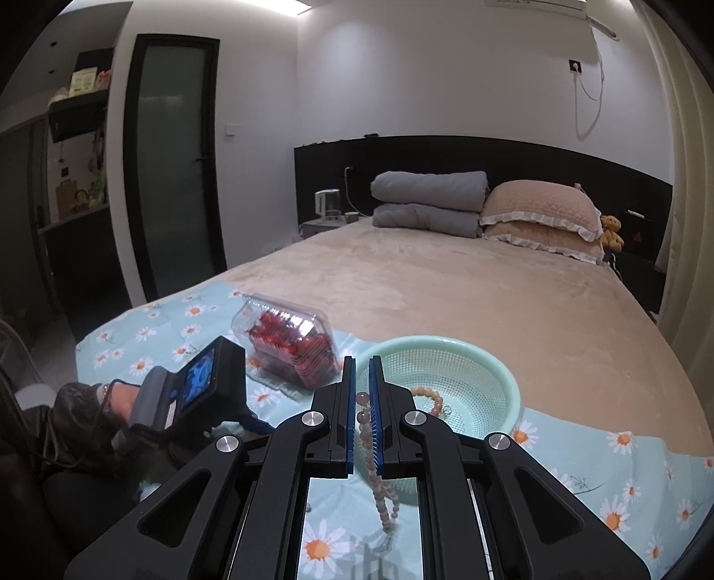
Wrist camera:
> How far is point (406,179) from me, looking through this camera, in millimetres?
1380 mm
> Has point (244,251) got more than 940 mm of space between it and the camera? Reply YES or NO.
YES
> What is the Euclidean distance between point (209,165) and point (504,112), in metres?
2.029 m
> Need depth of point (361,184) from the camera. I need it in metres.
1.968 m
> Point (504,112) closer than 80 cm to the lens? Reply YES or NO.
NO
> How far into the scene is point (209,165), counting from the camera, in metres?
1.587 m
